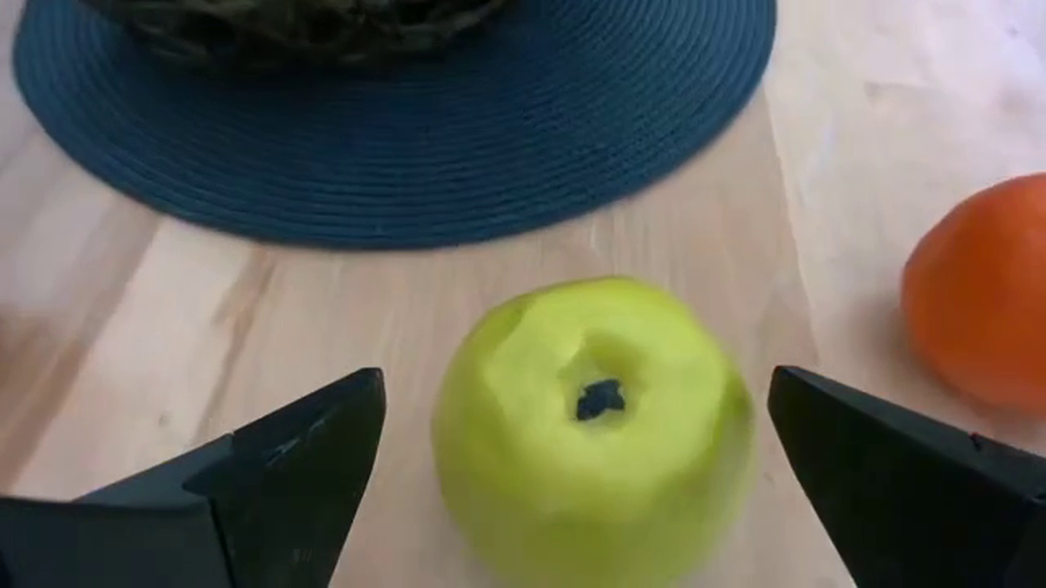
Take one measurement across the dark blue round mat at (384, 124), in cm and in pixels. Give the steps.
Physical size: about 28.5 cm
Endpoints: (41, 124), (726, 124)
Size in pixels = 726 - 41 = 685 px
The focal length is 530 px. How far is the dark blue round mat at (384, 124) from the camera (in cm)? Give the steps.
Depth = focal length * physical size / size in pixels = 530 * 28.5 / 685 = 22.1 cm
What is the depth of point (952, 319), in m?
0.145
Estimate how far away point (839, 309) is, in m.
0.184
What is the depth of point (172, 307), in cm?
17.8
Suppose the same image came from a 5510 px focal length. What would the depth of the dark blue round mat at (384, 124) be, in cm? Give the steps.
Depth = focal length * physical size / size in pixels = 5510 * 28.5 / 685 = 229.2 cm
